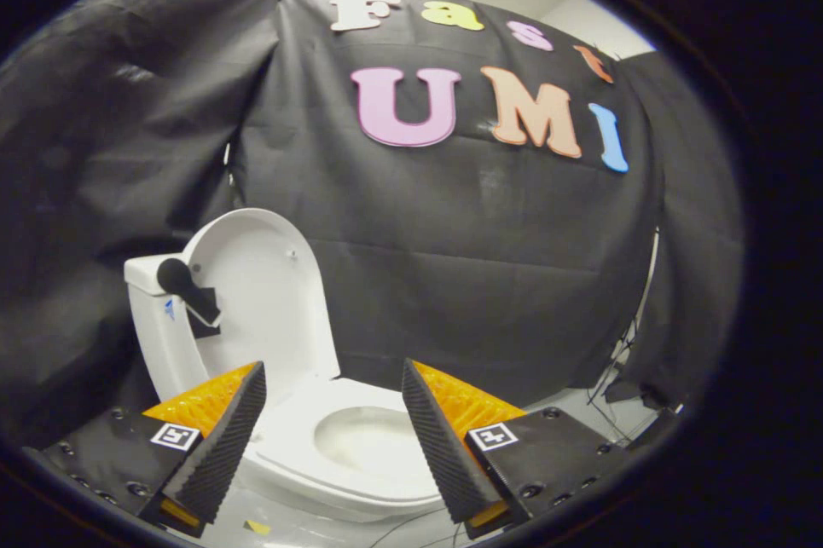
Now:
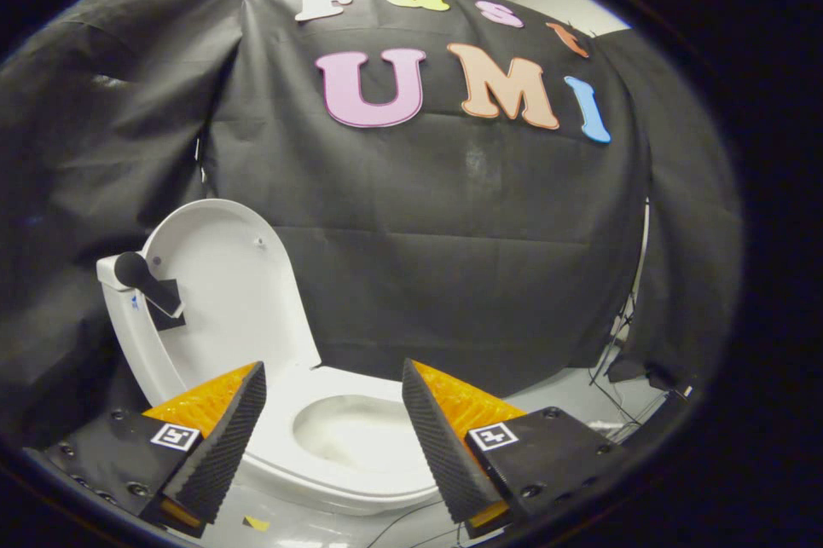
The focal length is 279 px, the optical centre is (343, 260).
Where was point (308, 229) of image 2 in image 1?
[333, 243]
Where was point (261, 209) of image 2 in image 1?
[292, 220]
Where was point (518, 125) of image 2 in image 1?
[542, 152]
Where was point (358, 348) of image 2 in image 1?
[375, 361]
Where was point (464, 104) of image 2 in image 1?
[494, 129]
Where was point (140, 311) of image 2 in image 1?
[176, 318]
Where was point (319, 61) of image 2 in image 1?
[355, 75]
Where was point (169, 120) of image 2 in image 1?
[204, 121]
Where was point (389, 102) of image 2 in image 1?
[422, 122]
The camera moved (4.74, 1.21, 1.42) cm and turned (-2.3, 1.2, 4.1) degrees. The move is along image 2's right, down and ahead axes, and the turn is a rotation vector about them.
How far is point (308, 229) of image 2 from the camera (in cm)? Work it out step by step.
Same point in image 1: (333, 243)
Lens distortion: small
With the camera's turn undone = (333, 243) rotated by (2.3, -1.2, -4.1) degrees = (326, 233)
Shift in x = 326 - 308 = 18 px
Pixels from centre = 326 - 343 = -17 px
Depth = (focal length · move right - pixels from centre · move ahead) / shift = (279 · 4.74 - (-17) · 1.42) / 18 = (1322.46 - (-24.14)) / 18 = 1346.6 / 18 = 74.8 cm
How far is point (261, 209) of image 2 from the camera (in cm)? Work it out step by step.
Same point in image 1: (292, 220)
Lens distortion: too large to triangulate
Depth by eye ≈ 74.5 cm
